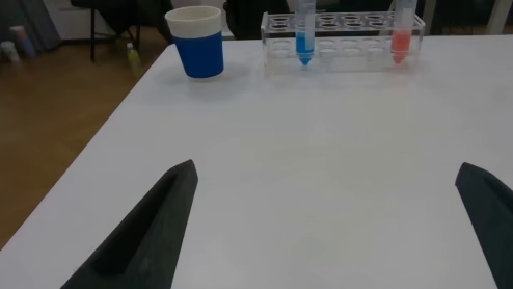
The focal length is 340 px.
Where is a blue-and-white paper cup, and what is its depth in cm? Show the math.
Location: (194, 21)
Endpoints: (175, 43), (222, 41)
Size in pixels = √((222 − 175)² + (43 − 41)²) = 47 px
True size ≈ 6.5 cm
Depth = focal length × true size ÷ size in pixels = 340 × 6.5 ÷ 47 = 47.0 cm
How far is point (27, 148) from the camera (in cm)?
165.6
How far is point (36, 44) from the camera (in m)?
2.60
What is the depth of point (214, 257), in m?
0.27
